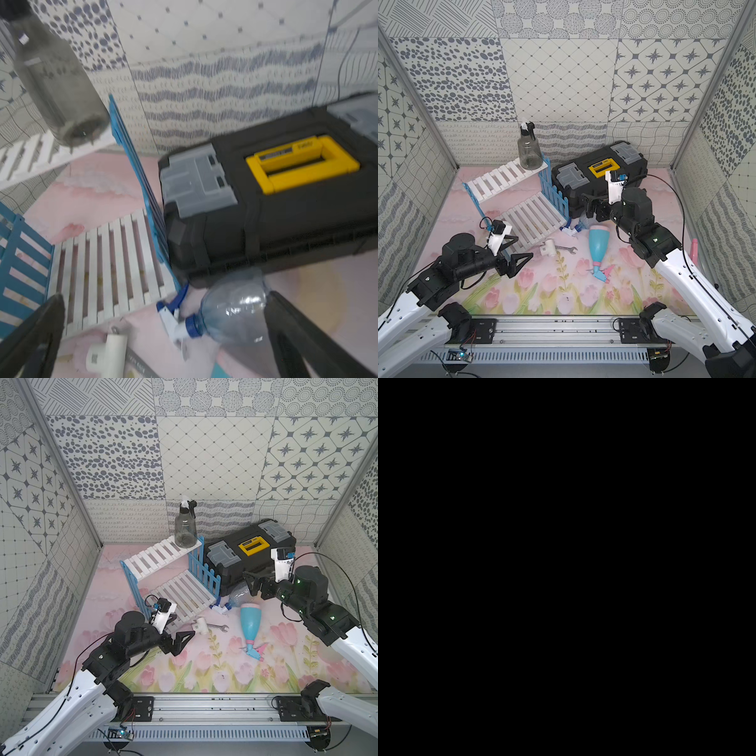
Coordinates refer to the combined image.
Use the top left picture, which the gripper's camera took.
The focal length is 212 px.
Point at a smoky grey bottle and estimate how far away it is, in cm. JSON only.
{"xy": [58, 88], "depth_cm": 25.1}
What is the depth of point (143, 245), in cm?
47.2
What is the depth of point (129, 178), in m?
0.67
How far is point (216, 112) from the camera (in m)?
0.53
